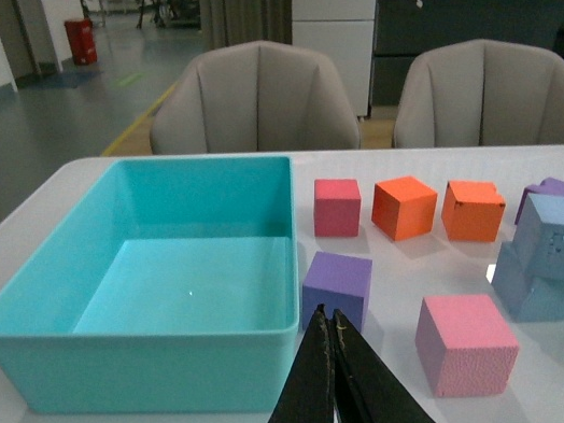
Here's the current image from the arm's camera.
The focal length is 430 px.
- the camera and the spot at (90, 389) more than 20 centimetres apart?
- Yes.
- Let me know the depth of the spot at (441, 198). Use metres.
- Roughly 0.667 metres.
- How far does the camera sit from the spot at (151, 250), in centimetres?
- Roughly 55.7 centimetres.
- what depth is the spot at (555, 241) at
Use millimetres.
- Roughly 385 millimetres.
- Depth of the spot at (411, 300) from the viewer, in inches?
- Roughly 18.5 inches.
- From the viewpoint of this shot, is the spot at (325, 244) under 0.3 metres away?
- No.
